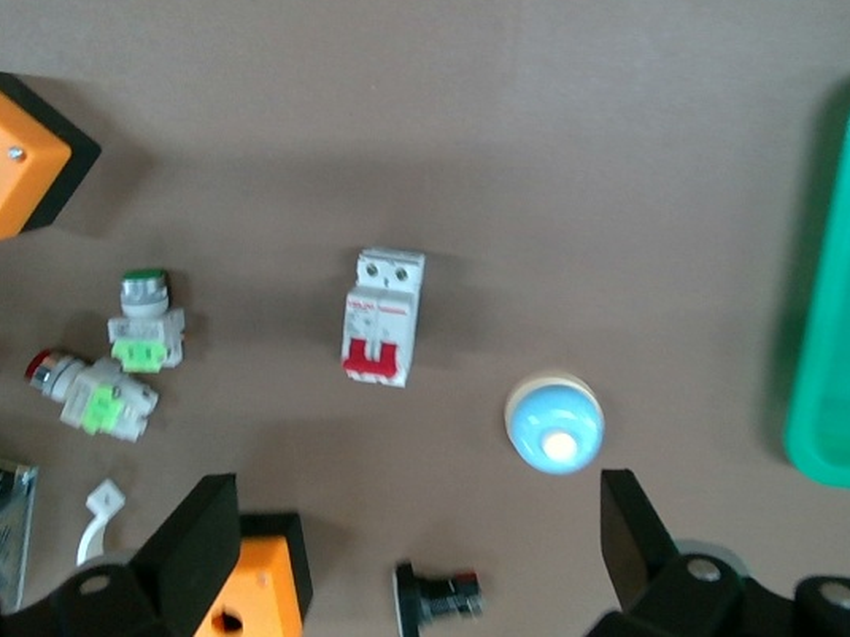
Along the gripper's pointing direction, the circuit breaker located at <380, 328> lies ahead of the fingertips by 18.6 cm.
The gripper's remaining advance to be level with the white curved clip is 26.8 cm.
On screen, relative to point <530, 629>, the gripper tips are higher.
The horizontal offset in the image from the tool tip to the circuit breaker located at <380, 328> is 3.2 cm left.
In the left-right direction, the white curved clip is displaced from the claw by 24.7 cm left.
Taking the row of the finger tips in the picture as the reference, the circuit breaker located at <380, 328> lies above it.
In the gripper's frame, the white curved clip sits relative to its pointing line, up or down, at 15.1 cm down.
